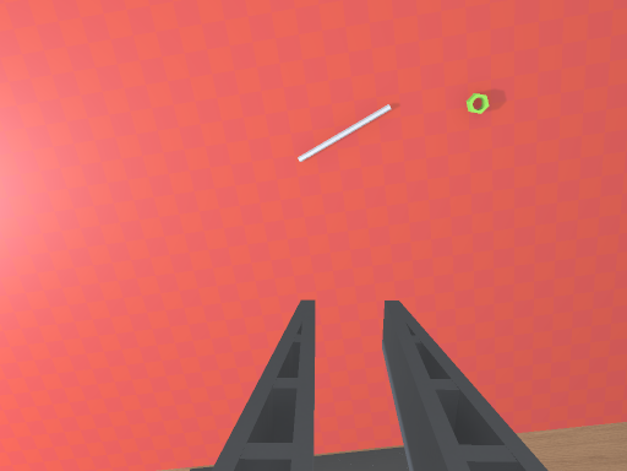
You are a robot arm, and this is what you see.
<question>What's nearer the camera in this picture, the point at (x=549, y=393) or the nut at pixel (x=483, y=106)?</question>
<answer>the nut at pixel (x=483, y=106)</answer>
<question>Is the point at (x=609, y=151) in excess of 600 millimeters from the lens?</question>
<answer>no</answer>
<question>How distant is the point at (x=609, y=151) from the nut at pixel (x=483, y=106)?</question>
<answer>105 millimeters</answer>
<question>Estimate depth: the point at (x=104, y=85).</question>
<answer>317 millimeters</answer>
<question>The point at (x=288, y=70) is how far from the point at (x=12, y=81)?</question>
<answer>202 millimeters</answer>
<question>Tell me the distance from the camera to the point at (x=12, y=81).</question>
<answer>317 millimeters</answer>
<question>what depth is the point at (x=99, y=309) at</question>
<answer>377 millimeters</answer>
